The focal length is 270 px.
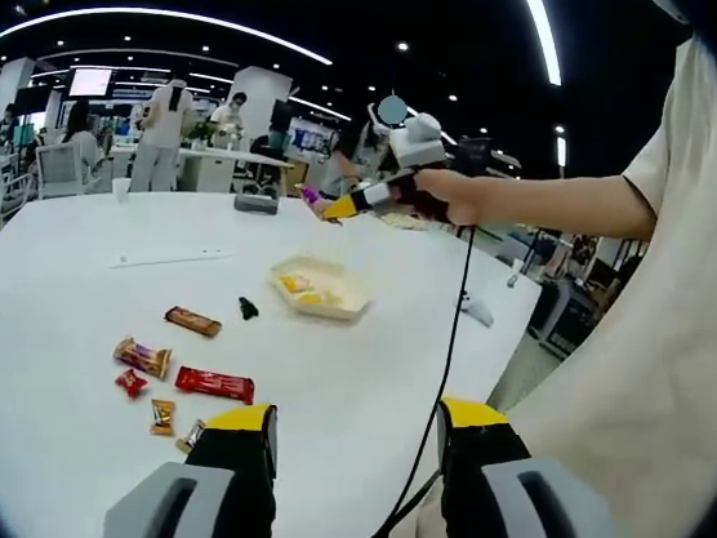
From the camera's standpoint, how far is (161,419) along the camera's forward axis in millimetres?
193

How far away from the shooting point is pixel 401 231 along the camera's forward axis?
4.526 ft

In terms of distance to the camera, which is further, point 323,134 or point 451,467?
point 323,134

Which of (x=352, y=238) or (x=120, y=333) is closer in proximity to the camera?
(x=120, y=333)

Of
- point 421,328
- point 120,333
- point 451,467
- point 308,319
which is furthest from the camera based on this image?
point 421,328

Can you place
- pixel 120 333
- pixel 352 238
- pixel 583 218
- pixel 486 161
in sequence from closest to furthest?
pixel 583 218, pixel 120 333, pixel 352 238, pixel 486 161

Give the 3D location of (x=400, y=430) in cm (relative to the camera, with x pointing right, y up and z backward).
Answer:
(5.5, -20.5, -30.4)

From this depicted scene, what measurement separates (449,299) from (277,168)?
349.8 cm

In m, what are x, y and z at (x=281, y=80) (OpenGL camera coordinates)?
(-1.595, 4.020, -4.652)

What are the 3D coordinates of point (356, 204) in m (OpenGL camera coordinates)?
(-0.002, 0.086, -0.358)

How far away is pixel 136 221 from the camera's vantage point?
0.57 meters

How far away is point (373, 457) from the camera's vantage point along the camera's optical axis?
25.6 cm

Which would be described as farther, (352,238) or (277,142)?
(277,142)

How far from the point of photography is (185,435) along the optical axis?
19.9 cm

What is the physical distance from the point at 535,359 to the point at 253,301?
274.4 cm

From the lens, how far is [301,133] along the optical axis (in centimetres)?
541.2

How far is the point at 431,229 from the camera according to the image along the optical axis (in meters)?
1.81

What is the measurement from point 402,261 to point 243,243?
1.732ft

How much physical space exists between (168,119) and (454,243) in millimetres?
2406

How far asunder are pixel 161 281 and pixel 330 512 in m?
0.45

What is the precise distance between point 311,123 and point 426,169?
602.7cm

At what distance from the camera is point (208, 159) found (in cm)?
233.9

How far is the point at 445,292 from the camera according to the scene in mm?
800
